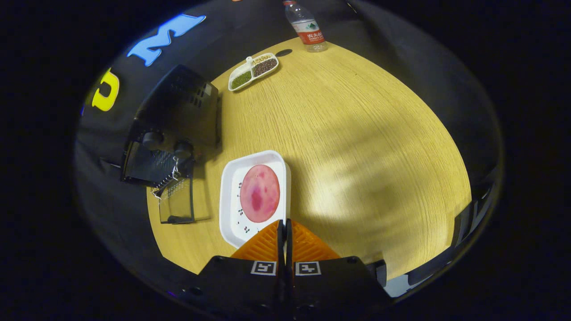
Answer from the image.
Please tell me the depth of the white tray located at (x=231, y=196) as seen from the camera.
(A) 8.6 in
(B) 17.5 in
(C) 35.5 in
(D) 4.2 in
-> A
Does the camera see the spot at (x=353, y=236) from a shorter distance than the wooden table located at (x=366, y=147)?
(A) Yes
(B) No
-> A
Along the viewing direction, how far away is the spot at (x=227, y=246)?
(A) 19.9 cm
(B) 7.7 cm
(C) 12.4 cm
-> A
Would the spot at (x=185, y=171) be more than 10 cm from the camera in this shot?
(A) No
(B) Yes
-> B
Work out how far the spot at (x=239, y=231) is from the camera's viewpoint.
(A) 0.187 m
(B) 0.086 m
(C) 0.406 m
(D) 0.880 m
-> A
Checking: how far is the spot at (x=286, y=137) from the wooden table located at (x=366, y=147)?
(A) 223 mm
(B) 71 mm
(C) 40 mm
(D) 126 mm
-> D
